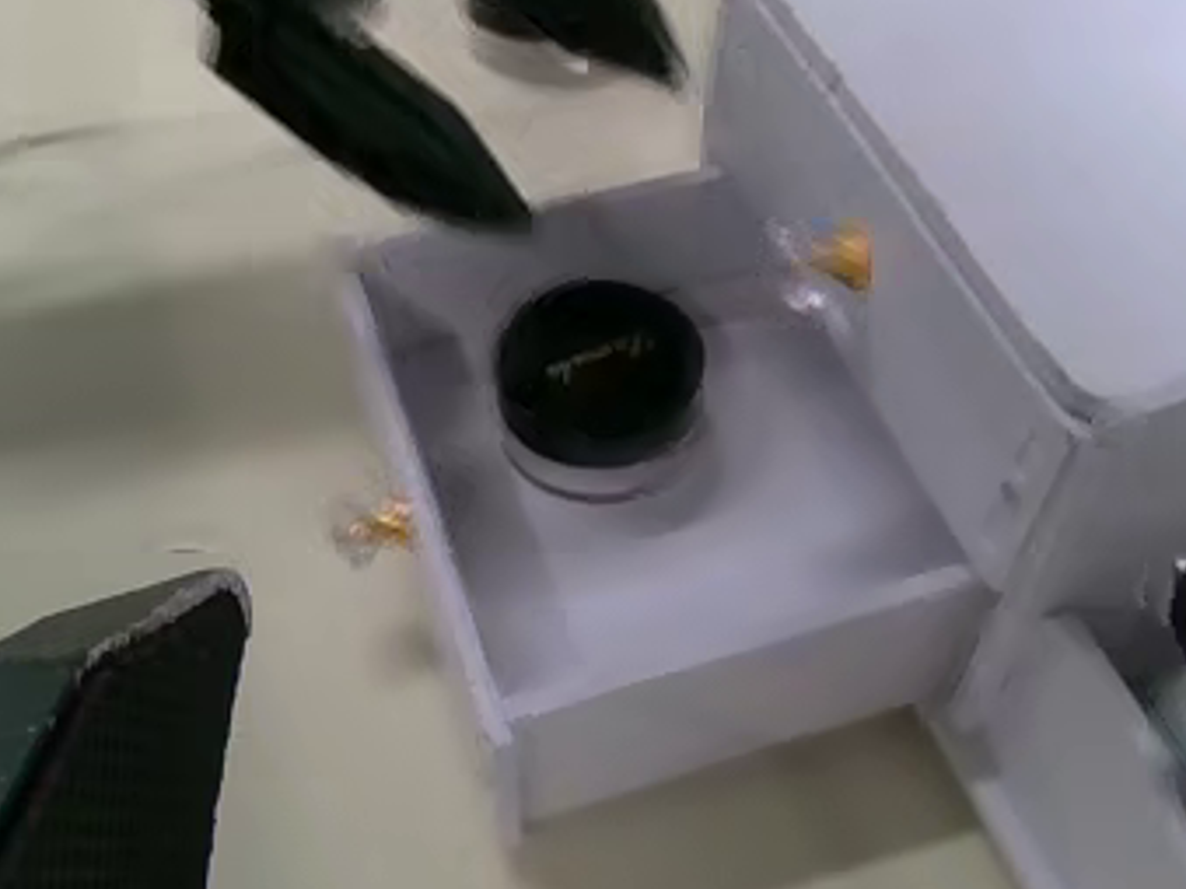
true width of the compact at pixel 599,365 ... 4.9 centimetres
true distance the drawer at pixel 694,575 to the compact at pixel 599,365 ... 5.8 centimetres
distance camera to the compact at pixel 599,365 ... 33.3 centimetres
